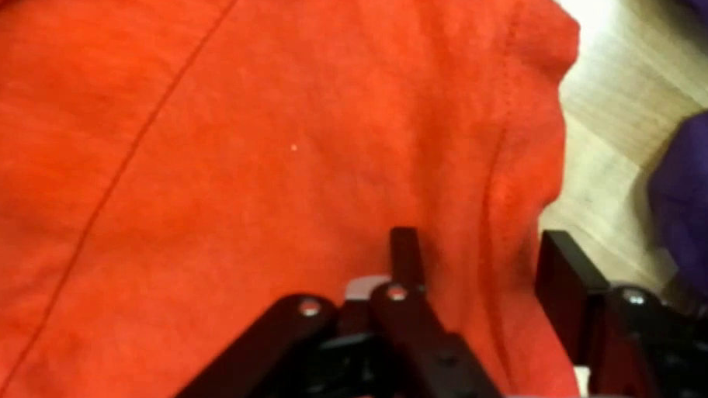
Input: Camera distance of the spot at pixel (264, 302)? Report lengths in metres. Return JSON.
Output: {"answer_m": 0.179}
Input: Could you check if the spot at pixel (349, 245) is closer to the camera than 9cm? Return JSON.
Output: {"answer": false}
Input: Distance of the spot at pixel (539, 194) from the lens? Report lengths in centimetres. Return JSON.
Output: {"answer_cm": 16.0}
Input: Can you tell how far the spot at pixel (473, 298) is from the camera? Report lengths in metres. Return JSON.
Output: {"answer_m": 0.166}
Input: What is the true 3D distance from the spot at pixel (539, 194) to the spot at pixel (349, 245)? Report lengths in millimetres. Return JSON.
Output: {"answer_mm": 59}
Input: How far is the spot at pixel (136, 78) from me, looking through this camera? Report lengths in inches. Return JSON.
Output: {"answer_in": 6.7}
